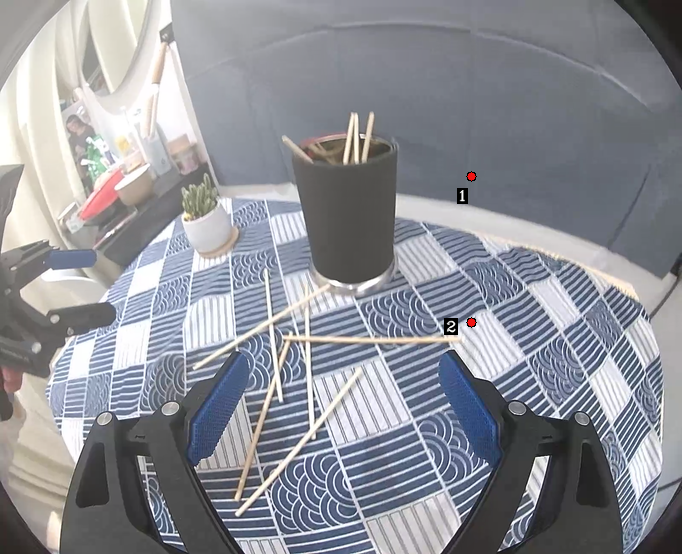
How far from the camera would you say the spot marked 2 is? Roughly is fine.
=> about 27 cm
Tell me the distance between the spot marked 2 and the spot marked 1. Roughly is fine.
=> about 25 cm
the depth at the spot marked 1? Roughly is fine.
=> about 36 cm
